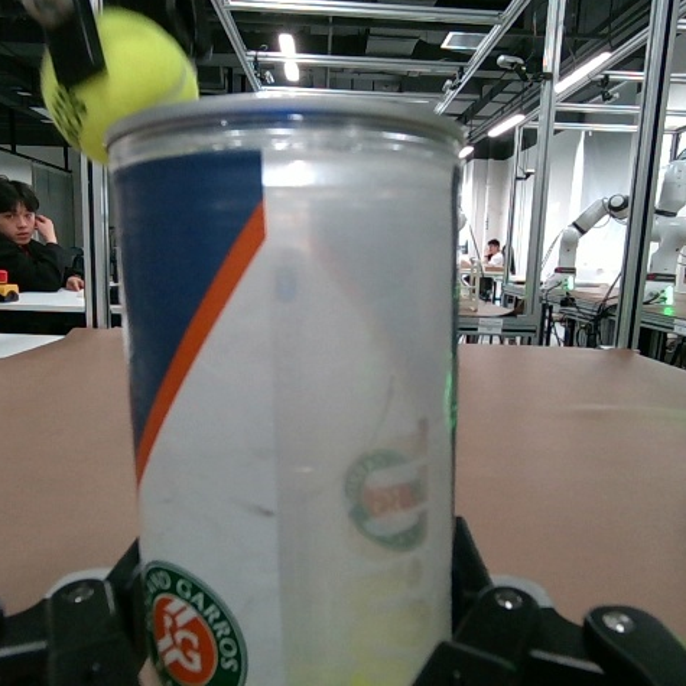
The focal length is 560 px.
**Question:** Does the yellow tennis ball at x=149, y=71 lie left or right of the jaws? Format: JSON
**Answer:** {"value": "left"}

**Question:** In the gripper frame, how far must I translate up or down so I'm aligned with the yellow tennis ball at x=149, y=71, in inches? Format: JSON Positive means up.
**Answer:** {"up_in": 7.1}

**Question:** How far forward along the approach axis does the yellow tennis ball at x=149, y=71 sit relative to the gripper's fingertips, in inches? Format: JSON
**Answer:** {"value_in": 4.4}

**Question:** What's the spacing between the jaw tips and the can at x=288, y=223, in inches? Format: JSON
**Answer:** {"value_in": 4.4}

